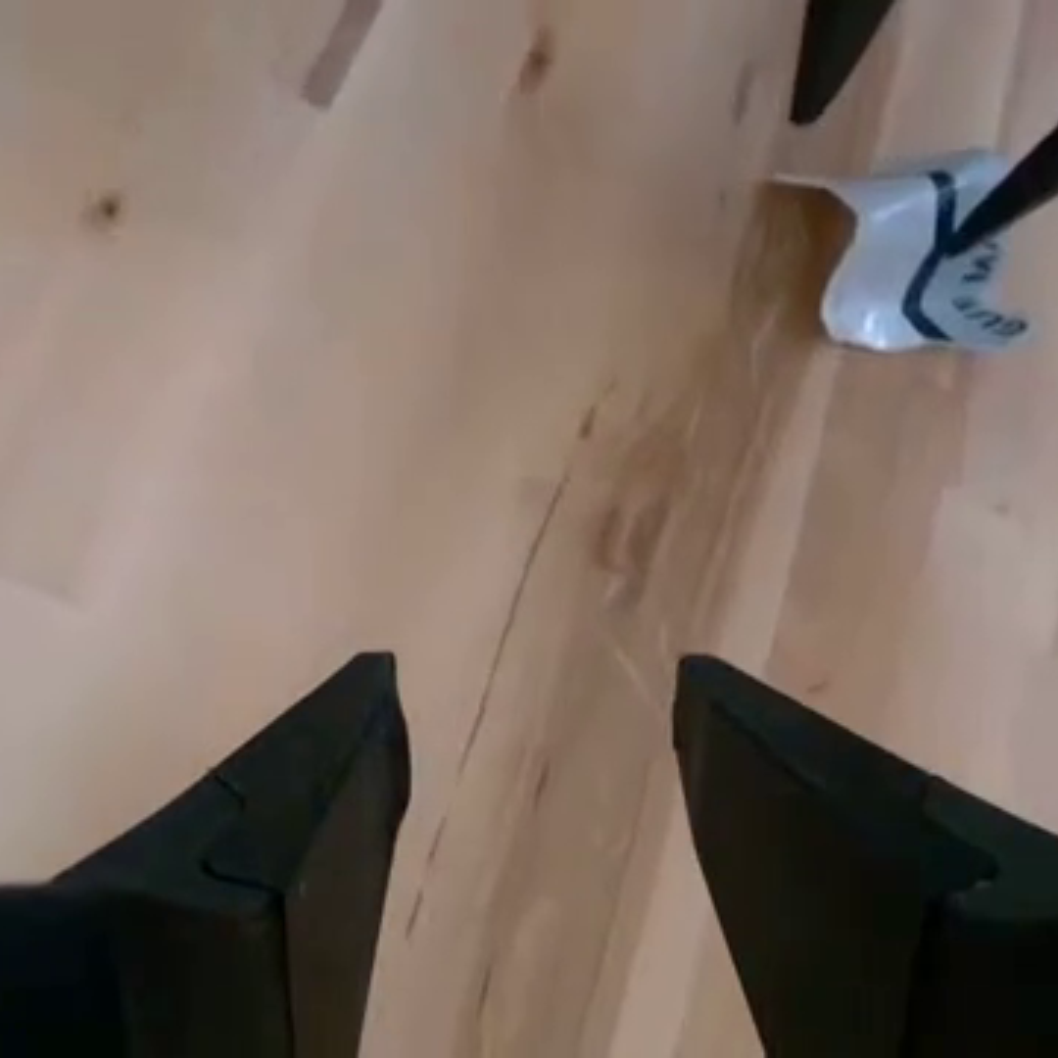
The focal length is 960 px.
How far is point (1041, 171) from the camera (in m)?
0.240
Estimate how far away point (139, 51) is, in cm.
25.9
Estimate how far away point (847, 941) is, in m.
0.069
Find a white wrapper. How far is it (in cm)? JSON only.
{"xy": [903, 304], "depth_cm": 31.1}
